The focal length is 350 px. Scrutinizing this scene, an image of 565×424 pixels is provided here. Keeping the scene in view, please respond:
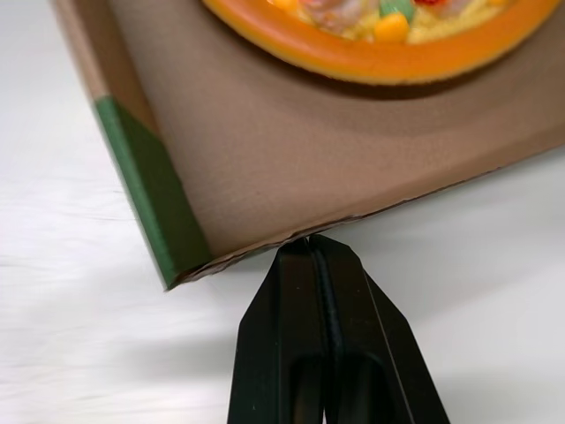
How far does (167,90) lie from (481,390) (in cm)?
16.5

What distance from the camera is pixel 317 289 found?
69mm

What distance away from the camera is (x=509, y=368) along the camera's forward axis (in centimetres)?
13.4

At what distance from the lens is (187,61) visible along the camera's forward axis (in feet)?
0.412

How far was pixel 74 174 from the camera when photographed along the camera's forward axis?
121 millimetres

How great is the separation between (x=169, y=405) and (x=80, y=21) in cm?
12.4

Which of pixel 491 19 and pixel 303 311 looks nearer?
pixel 303 311

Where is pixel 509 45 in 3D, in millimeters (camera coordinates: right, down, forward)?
(83, -60, 124)

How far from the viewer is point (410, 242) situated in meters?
0.137

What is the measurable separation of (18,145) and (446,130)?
0.519 feet

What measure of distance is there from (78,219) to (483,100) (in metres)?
0.161

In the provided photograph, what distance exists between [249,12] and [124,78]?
46 mm

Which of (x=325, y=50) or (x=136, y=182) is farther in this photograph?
(x=325, y=50)

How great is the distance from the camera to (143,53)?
123 mm

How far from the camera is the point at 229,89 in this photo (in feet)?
0.418

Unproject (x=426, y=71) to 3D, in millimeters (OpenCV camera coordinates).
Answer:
(50, -48, 118)

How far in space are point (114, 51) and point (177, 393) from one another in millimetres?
117

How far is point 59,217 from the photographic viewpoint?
0.119m

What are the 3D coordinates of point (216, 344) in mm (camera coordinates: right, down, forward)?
(-24, 47, 122)

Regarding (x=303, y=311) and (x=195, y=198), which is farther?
(x=195, y=198)

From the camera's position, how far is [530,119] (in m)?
0.139
